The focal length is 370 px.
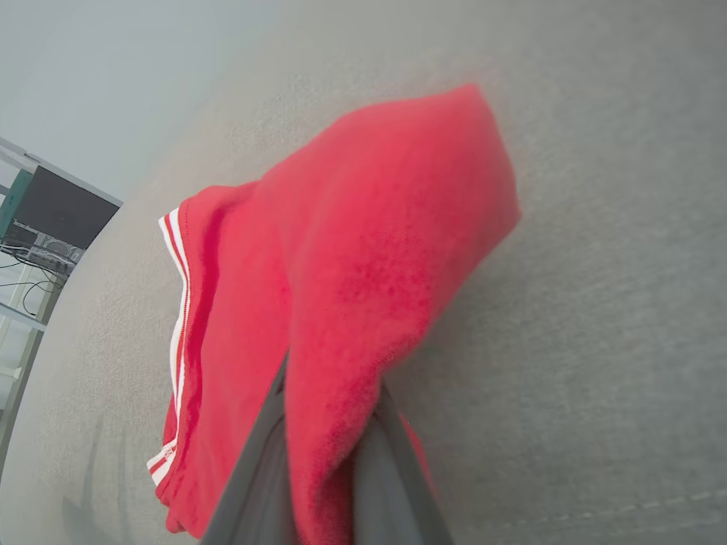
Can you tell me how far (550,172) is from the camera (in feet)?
0.443

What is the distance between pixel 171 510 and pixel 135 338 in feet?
0.551

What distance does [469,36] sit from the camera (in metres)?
0.178

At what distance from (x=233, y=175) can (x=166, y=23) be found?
50.4cm

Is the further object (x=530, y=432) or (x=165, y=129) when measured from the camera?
(x=165, y=129)

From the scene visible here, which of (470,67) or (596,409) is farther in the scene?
(470,67)

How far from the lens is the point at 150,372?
0.880ft

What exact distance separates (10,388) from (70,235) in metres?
0.806

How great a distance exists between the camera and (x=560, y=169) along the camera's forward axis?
133mm

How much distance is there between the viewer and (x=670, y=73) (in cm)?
12.4

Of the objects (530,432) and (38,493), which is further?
(38,493)

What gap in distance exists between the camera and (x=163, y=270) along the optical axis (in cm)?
30.9

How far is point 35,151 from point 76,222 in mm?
572

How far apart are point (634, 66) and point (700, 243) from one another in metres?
0.066

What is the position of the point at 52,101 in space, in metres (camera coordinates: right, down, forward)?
(-0.567, -0.316, 0.611)

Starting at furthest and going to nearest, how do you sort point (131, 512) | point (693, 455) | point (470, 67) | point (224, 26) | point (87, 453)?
1. point (224, 26)
2. point (87, 453)
3. point (131, 512)
4. point (470, 67)
5. point (693, 455)

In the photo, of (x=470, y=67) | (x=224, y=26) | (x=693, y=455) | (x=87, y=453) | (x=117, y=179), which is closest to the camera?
(x=693, y=455)

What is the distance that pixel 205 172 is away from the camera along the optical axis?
32.6 cm

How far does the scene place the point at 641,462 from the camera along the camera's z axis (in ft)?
0.331

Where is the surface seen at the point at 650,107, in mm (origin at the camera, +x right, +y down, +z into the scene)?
(90, -52, 124)

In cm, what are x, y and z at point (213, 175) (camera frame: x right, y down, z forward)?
(-12.8, -8.3, 30.8)

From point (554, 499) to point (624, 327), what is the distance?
0.052 m

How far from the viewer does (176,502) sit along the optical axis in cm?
18.5
